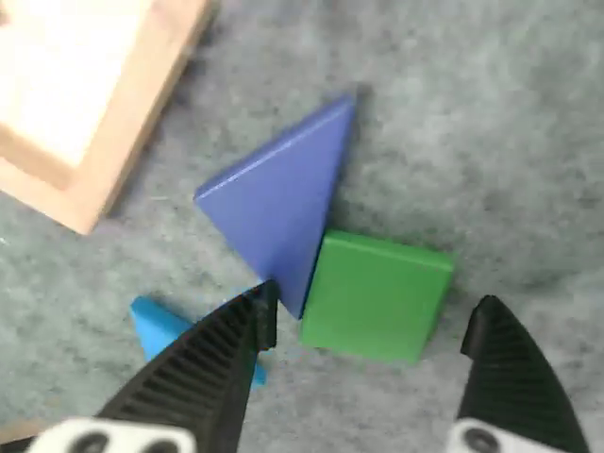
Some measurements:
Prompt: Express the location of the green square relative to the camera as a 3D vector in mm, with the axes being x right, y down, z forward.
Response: [21, 19, 111]

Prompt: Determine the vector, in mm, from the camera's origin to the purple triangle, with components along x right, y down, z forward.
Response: [-4, -5, 103]

